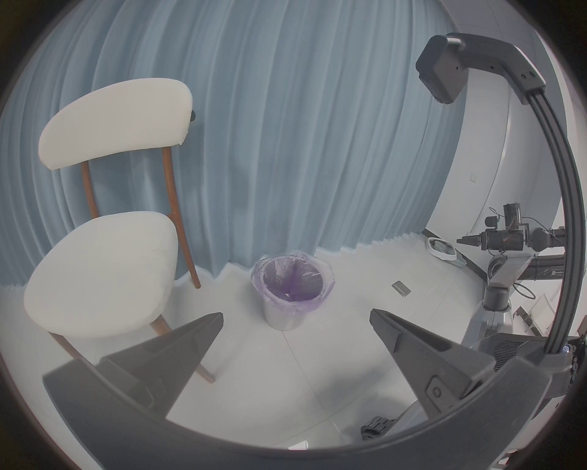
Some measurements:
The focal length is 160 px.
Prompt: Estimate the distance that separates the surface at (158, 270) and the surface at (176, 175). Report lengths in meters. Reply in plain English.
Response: About 0.424 m, straight-line.

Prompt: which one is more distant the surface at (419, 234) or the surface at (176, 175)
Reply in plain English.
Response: The more distant is the surface at (419, 234).

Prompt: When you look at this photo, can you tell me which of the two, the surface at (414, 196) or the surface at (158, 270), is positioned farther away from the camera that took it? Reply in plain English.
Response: Farther: the surface at (414, 196)

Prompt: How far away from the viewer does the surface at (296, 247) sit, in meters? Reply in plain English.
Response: 0.978 m, roughly.

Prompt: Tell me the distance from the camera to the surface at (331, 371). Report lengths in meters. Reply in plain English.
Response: I'd estimate 0.463 m.

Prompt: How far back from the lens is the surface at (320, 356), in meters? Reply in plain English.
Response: It's about 0.512 m away.

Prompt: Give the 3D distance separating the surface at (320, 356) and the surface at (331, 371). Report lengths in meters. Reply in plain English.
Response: It's about 0.073 m.

